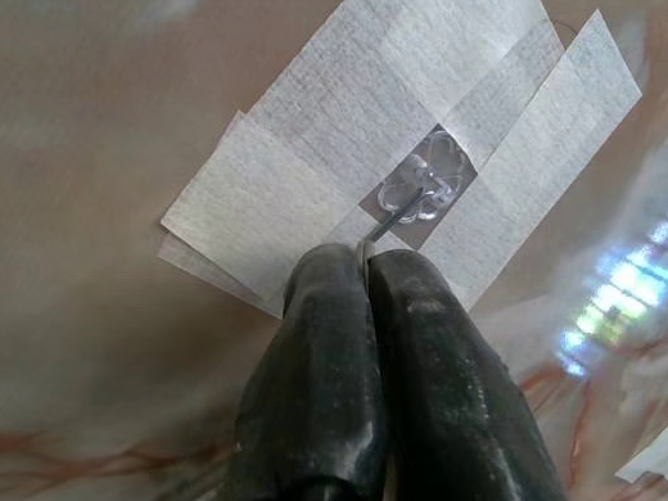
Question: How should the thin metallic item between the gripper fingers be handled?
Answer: Grip it firmly and move it slowly.

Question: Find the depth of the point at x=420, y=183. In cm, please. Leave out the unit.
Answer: 12.1

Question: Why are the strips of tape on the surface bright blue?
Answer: The strips of tape are not blue; they are whitish.

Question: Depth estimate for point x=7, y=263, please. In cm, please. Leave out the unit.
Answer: 8.5

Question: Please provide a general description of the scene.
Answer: Two dark gripper fingers extend over a glossy, brownish surface with reddish veins. Overlapping strips of pale tape frame a small opening containing a clear, looped object, and a thin metallic item extends from between the fingertips towards it. A bright, multicoloured reflection is visible on the right.

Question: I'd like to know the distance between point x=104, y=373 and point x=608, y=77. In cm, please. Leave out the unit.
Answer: 13.9

